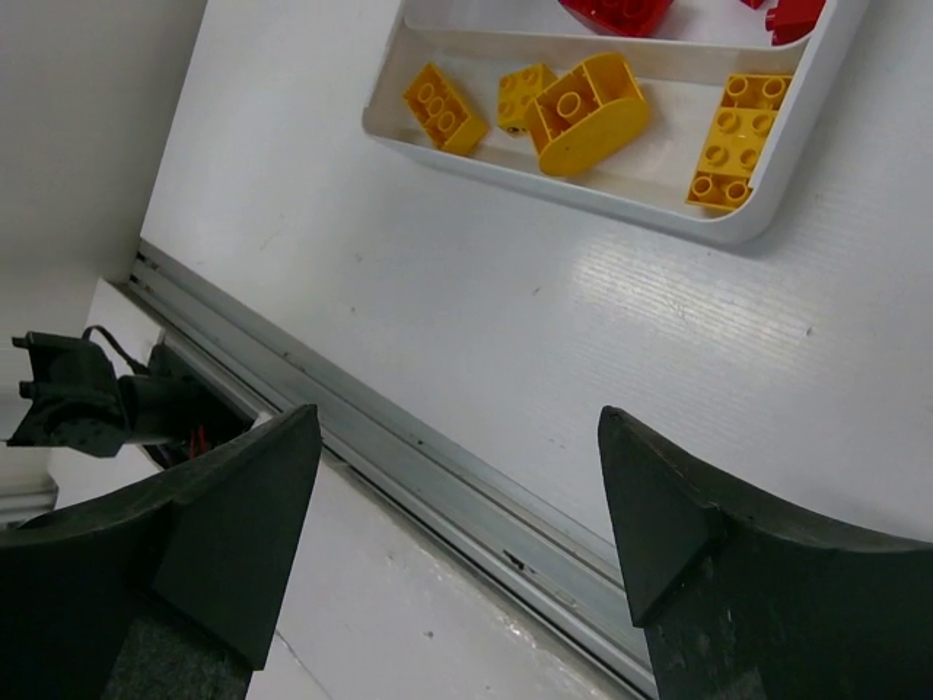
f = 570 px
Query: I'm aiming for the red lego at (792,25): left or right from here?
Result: Right, that's it.
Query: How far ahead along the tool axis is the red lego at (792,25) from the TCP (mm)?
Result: About 180 millimetres along the axis.
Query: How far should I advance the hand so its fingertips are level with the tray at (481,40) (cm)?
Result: 29.3 centimetres from the fingertips.
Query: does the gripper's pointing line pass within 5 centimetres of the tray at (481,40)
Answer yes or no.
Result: Yes
